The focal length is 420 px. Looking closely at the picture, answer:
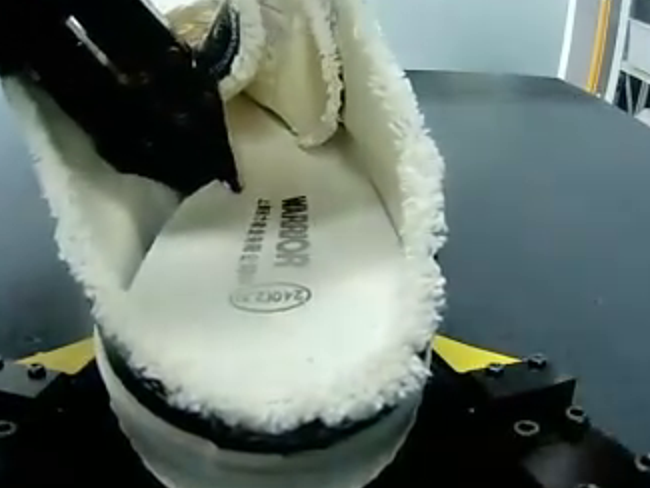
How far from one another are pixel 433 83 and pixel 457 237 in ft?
0.762

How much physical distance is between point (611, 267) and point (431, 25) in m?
0.293

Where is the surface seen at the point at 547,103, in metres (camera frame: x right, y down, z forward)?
(0.214, -0.124, 0.341)

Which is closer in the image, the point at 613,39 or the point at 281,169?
the point at 281,169

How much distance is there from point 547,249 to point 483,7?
30.8 cm

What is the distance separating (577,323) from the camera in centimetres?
13.3

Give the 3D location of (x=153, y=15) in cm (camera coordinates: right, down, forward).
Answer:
(-4.8, -6.4, 9.8)

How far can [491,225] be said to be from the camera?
0.179 metres

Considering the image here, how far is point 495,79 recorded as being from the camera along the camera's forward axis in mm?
385

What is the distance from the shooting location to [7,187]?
6.84 inches

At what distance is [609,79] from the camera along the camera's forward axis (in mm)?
1725

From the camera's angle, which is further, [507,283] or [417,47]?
[417,47]

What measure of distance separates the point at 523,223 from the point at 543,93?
26.9cm

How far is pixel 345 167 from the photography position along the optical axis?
5.60 inches

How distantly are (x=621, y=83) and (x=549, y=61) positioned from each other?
6.225ft

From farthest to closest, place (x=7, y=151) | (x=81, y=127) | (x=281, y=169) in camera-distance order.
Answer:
(x=7, y=151) > (x=281, y=169) > (x=81, y=127)

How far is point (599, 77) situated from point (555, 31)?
1806mm

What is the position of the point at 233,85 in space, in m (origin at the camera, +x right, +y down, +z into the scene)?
(-0.029, -0.052, 0.127)

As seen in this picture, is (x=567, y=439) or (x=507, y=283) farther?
(x=507, y=283)

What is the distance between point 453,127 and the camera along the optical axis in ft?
0.878

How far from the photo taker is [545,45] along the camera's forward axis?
1.329 ft

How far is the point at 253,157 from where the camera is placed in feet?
0.455

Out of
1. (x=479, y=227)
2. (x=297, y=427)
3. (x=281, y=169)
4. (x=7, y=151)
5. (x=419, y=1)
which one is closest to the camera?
(x=297, y=427)
